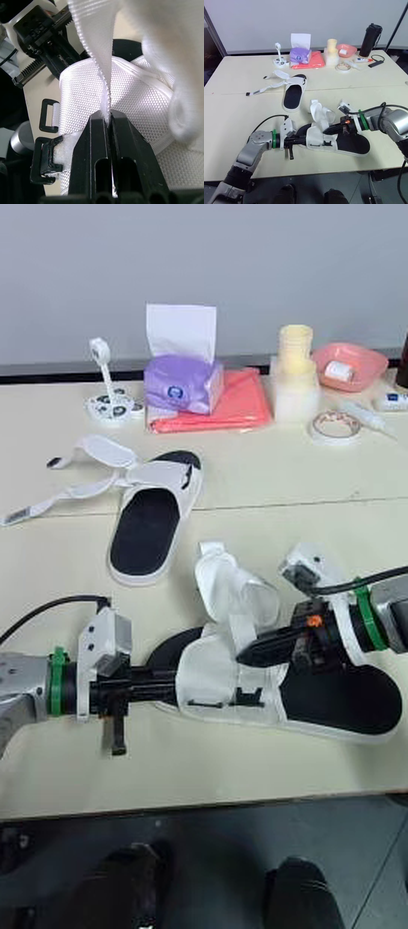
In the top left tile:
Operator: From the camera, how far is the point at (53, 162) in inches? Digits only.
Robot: 4.2
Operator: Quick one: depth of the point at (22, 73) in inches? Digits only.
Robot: 7.3
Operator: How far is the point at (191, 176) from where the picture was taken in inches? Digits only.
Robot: 3.3
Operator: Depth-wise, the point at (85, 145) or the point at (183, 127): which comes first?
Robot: point at (85, 145)
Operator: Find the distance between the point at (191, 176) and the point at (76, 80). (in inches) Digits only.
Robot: 3.9
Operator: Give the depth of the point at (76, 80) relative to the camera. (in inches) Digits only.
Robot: 5.3
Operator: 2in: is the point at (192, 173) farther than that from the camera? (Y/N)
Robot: Y
